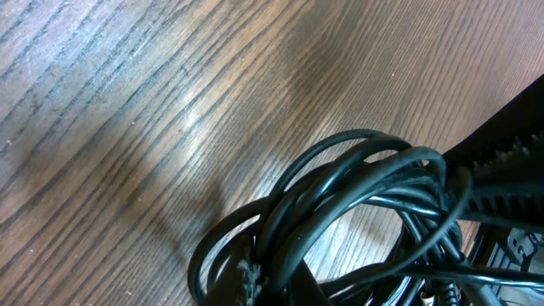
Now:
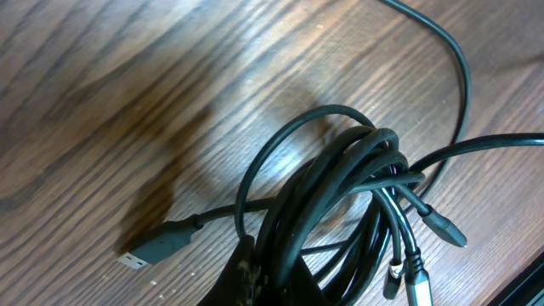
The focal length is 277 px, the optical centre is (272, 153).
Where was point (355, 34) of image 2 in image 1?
[229, 137]
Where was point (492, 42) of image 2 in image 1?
[350, 113]
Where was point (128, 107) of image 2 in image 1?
[21, 253]
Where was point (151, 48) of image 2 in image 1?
[38, 197]
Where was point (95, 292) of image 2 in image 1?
out of view
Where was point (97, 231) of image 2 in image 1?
out of view
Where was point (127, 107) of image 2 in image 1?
[19, 254]
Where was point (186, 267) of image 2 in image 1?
out of view
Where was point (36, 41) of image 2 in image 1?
out of view
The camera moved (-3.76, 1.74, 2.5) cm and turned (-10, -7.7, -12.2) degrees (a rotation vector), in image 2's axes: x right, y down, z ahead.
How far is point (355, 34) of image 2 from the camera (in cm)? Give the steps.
Same point in image 1: (229, 137)
Lens distortion: small
With the camera's turn undone = (229, 137) rotated by (10, 7.7, 12.2) degrees = (275, 83)
Parallax in x = 275 - 355 = -80 px
Pixels from centre = 275 - 272 = 3 px
Depth = (focal length * move right - pixels from centre * move ahead) / parallax = (277 * (-3.76) - 3 * 2.5) / (-80) = (-1041.52 - 7.5) / (-80) = -1049.02 / (-80) = 13.1 cm
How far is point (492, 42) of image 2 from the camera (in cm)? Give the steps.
Same point in image 1: (350, 113)
Lens distortion: small
With the camera's turn undone = (350, 113) rotated by (10, 7.7, 12.2) degrees = (409, 82)
Parallax in x = 409 - 492 = -83 px
Pixels from centre = 409 - 272 = 137 px
Depth = (focal length * move right - pixels from centre * move ahead) / parallax = (277 * (-3.76) - 137 * 2.5) / (-83) = (-1041.52 - 342.5) / (-83) = -1384.02 / (-83) = 16.7 cm
